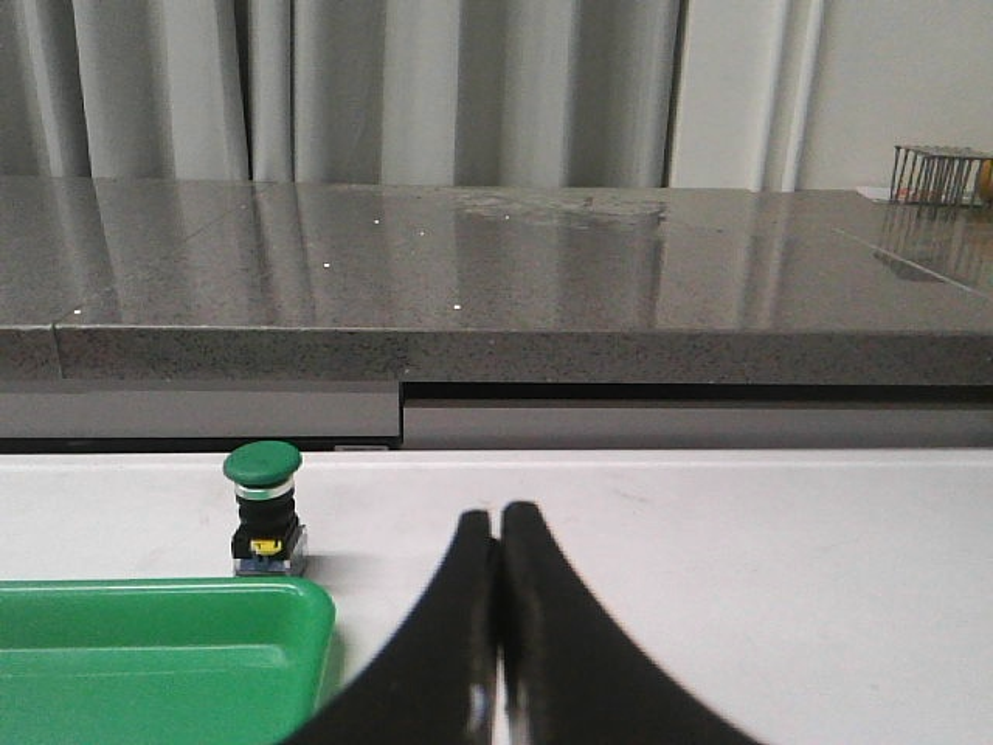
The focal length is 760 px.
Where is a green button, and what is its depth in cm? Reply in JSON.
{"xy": [267, 461], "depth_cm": 39.3}
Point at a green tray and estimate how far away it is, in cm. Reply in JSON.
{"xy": [132, 660], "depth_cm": 36.8}
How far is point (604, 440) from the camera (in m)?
0.576
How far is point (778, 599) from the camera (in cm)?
42.1
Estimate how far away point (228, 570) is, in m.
0.434
